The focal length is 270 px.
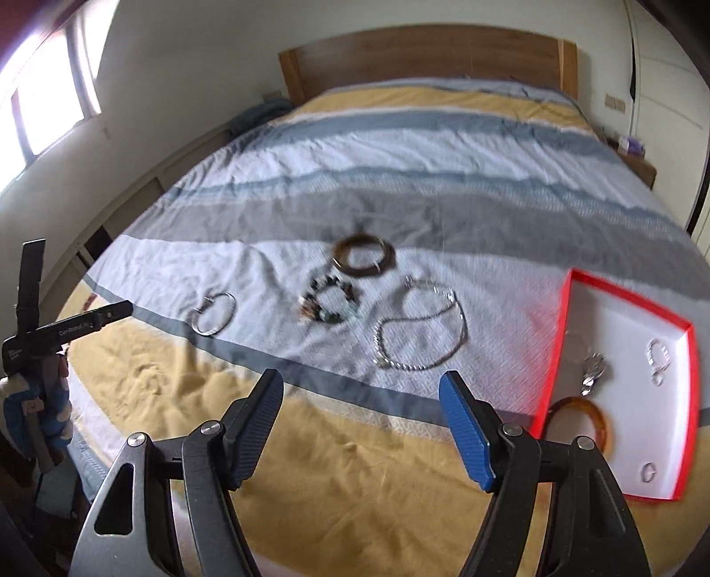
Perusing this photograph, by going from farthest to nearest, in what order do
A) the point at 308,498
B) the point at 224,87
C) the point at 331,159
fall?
1. the point at 224,87
2. the point at 331,159
3. the point at 308,498

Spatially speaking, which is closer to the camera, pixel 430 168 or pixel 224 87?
pixel 430 168

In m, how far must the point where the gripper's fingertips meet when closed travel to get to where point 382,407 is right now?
0.109

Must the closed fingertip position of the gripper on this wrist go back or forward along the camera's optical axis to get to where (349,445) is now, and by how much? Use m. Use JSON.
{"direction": "forward", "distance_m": 0.076}

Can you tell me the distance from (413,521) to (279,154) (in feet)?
3.061

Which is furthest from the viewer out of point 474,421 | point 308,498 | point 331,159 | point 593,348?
point 331,159

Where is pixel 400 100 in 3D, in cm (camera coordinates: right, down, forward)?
(17.9, -91.8, 99.2)

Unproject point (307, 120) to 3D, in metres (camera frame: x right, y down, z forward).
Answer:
(-0.259, -0.874, 1.086)

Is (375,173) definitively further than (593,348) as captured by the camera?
Yes

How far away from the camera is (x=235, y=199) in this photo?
585 mm

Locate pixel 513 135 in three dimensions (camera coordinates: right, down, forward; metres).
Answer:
(0.463, -0.506, 0.623)

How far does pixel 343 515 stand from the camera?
0.162 m

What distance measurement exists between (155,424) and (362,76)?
1854mm

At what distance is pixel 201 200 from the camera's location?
0.647m

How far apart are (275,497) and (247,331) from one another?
0.617ft

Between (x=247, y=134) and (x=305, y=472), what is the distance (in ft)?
4.537

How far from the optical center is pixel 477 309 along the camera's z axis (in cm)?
26.5

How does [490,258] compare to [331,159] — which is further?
[331,159]

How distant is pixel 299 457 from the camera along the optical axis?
20.3cm

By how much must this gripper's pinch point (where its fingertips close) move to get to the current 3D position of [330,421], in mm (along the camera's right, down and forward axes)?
(-28, 67, 92)

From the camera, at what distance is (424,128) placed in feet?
2.328

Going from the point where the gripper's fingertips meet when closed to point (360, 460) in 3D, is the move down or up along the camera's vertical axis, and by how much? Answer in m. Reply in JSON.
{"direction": "down", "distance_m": 0.091}

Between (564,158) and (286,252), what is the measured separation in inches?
29.22

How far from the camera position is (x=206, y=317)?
0.332 meters

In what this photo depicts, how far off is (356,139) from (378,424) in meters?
0.771

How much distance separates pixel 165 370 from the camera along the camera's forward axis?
28.4 cm

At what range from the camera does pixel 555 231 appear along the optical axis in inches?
12.31
